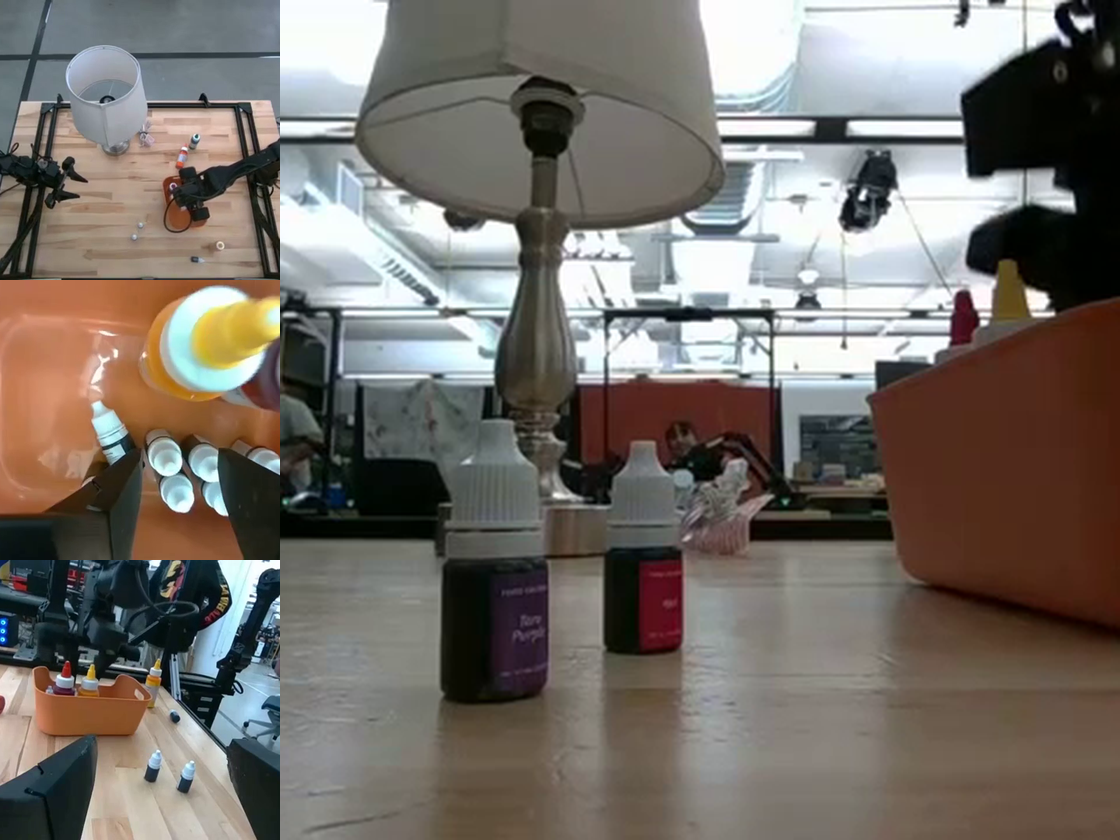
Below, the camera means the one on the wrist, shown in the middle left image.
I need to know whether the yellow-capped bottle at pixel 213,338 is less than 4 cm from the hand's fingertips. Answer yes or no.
No.
